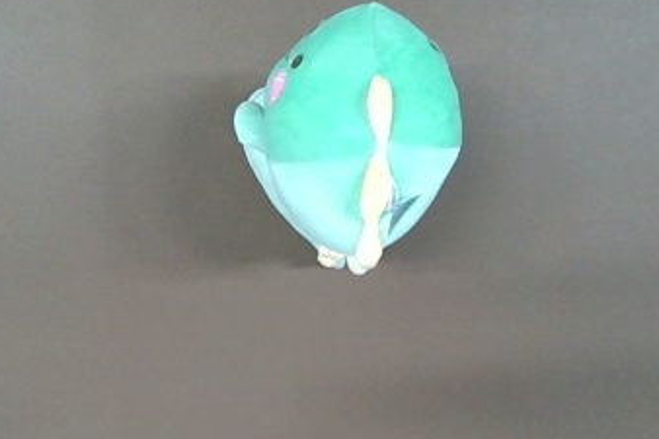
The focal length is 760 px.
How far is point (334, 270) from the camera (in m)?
0.561
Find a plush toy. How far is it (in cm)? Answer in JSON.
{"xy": [351, 129], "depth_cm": 36.1}
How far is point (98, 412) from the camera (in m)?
0.583
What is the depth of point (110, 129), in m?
0.534
